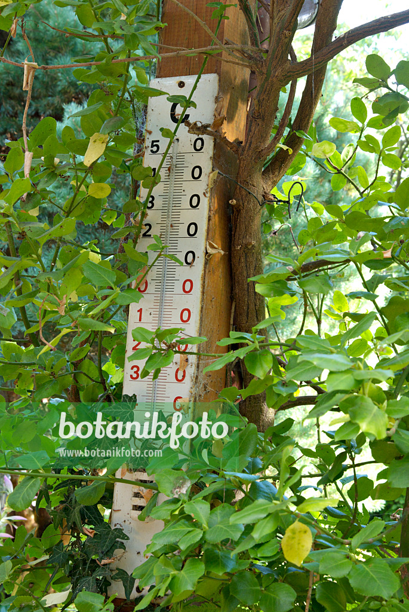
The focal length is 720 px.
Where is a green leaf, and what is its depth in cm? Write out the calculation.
Pixel: (374, 579)
Edges: (349, 572), (399, 586)
Span in the image = √((399 − 349)² + (586 − 572)²) = 52 px
Real span ≈ 4.3 cm
Depth = focal length × real span ÷ span in the image = 720 × 4.3 ÷ 52 = 59.5 cm
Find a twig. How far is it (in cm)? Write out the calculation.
Pixel: (28, 93)
Edges: (22, 25), (24, 173)
Span in the image = √((24 − 22)² + (173 − 25)²) = 148 px
Real span ≈ 18.5 cm
Depth = focal length × real span ÷ span in the image = 720 × 18.5 ÷ 148 = 90.0 cm
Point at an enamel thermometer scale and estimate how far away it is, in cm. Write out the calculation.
Pixel: (169, 280)
Edges: (132, 595), (190, 77)
Span in the image = √((190 − 132)² + (595 − 77)²) = 521 px
Real span ≈ 70.8 cm
Depth = focal length × real span ÷ span in the image = 720 × 70.8 ÷ 521 = 97.8 cm
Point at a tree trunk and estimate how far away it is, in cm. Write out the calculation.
Pixel: (246, 287)
Edges: (242, 178), (260, 430)
Span in the image = √((260 − 242)² + (430 − 178)²) = 253 px
Real span ≈ 35.3 cm
Depth = focal length × real span ÷ span in the image = 720 × 35.3 ÷ 253 = 100.5 cm
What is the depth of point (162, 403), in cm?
94.0
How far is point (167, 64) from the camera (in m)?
1.040
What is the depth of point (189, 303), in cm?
95.3
